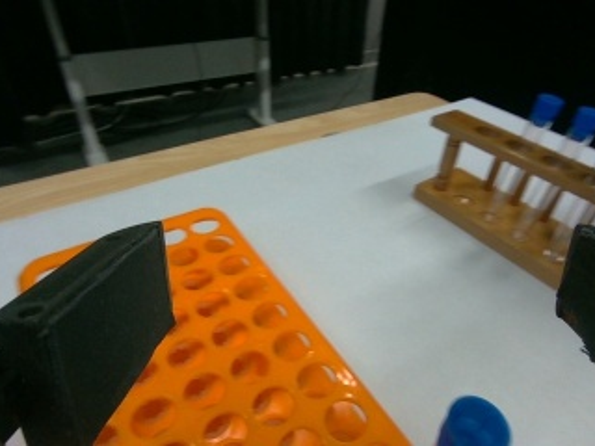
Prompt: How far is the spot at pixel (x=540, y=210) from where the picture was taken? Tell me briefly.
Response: It's about 33.5 cm away.

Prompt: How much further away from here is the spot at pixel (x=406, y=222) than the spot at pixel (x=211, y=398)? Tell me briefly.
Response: by 18.0 cm

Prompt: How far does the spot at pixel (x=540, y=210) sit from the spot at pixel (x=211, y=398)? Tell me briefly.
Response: Best guess: 30.5 cm.

